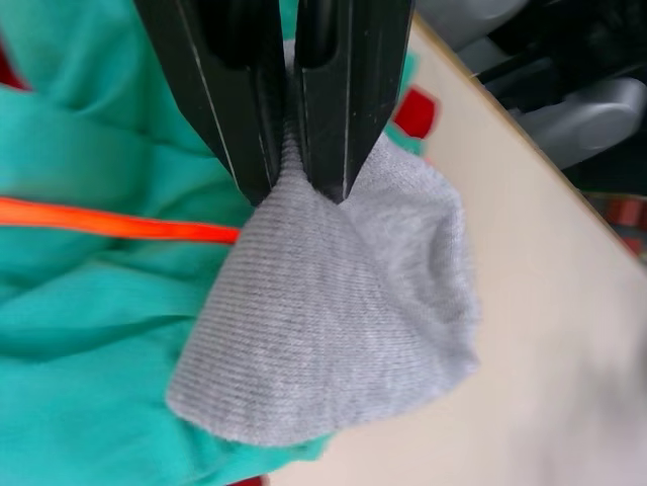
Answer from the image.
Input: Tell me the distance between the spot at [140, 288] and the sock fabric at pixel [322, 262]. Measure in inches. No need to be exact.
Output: 2
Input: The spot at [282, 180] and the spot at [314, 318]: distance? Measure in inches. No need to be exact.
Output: 1
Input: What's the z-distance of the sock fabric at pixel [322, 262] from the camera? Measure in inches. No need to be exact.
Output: 3
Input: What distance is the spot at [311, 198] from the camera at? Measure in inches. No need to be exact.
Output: 3
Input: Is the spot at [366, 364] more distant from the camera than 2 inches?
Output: Yes.
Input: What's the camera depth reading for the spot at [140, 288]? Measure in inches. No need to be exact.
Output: 4
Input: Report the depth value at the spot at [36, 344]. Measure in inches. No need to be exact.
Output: 4
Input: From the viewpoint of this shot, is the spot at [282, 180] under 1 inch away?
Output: No.
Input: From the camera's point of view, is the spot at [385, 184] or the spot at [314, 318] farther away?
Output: spot at [385, 184]
